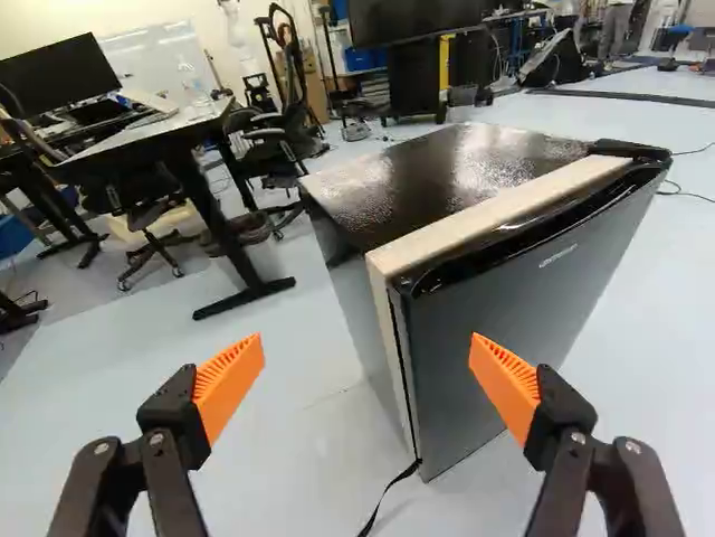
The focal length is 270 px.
Find which of the fridge @ (380, 201) and the spot at pixel (380, 442) lies farther from the camera. Use a full sentence.
Of the fridge @ (380, 201) and the spot at pixel (380, 442), the one sitting further away is the spot at pixel (380, 442).
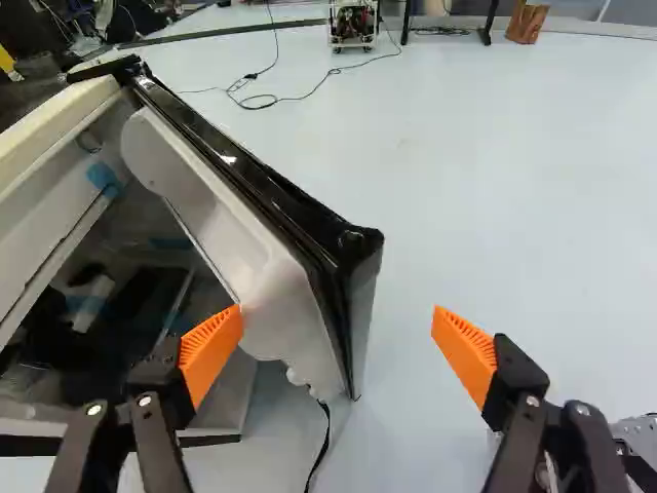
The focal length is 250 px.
Find which of the spot at pixel (494, 194) and the spot at pixel (393, 415) lies farther from the camera. Use a full sentence.
Of the spot at pixel (494, 194) and the spot at pixel (393, 415), the one sitting further away is the spot at pixel (494, 194).
